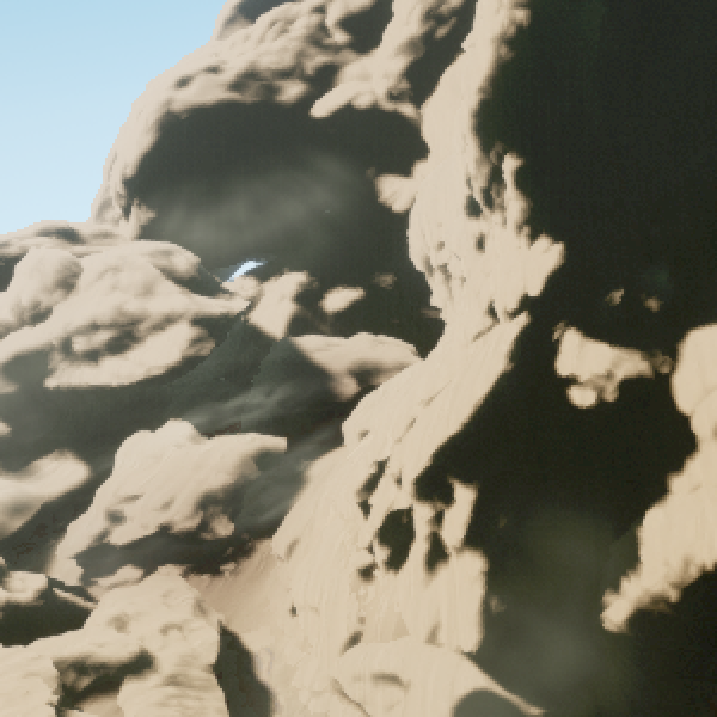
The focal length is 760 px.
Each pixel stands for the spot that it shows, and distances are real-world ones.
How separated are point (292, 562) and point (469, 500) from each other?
23379 millimetres

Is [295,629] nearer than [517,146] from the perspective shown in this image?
No

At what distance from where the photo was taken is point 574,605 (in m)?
39.1

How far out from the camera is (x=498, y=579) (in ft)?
135

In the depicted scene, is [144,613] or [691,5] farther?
[144,613]

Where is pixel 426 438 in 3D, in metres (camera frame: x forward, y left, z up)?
(43.16, -4.08, -4.14)

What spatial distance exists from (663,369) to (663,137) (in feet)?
46.2

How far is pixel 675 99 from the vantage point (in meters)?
39.5

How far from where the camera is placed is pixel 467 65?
42.8 m

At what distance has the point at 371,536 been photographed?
173ft

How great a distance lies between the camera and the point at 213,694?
5085 cm

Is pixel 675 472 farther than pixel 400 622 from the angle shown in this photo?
No

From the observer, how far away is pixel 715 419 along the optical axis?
35.3 metres

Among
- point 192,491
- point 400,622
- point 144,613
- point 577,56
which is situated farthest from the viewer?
point 192,491

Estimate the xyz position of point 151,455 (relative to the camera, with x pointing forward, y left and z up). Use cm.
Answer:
(7959, 1830, -825)

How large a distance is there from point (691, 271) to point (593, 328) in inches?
274

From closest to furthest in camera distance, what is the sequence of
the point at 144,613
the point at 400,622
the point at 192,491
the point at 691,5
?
1. the point at 691,5
2. the point at 400,622
3. the point at 144,613
4. the point at 192,491

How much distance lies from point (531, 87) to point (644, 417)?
1924 centimetres

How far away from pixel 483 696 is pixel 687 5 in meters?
37.2

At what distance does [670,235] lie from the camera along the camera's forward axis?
4167 cm

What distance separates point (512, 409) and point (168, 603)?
30.0 meters

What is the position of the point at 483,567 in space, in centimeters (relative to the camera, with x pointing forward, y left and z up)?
(4104, -683, -1048)

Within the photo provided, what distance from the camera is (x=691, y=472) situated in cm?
3639
